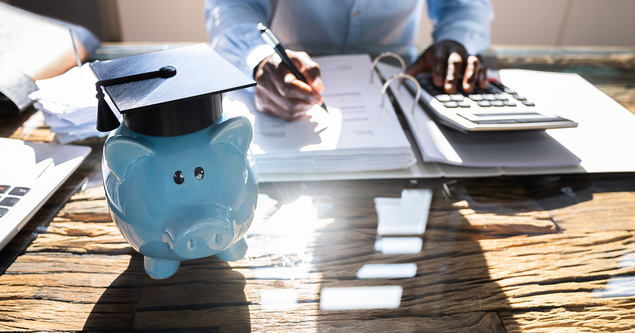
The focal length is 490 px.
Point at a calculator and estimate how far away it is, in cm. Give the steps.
Position in the image: (486, 108)
Endpoints: (408, 89), (577, 123)
Size in pixels = sqrt((577 - 408)^2 + (123 - 89)^2) = 172 px
Actual size: about 19.8 cm
Depth = focal length * actual size / size in pixels = 490 * 19.8 / 172 = 56.4 cm
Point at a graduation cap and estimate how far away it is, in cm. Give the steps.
Position in the image: (165, 90)
Endpoints: (97, 98), (252, 80)
Size in pixels = sqrt((252 - 97)^2 + (98 - 80)^2) = 156 px
Actual size: about 11.5 cm
Depth = focal length * actual size / size in pixels = 490 * 11.5 / 156 = 36.1 cm
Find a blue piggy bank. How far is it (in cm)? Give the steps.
Position in the image: (183, 193)
Endpoints: (108, 203), (256, 181)
Size in pixels = sqrt((256 - 108)^2 + (203 - 181)^2) = 150 px
Actual size: about 11.1 cm
Depth = focal length * actual size / size in pixels = 490 * 11.1 / 150 = 36.3 cm
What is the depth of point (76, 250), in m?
0.440
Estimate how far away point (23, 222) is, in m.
0.446
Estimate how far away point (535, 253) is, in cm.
45.4
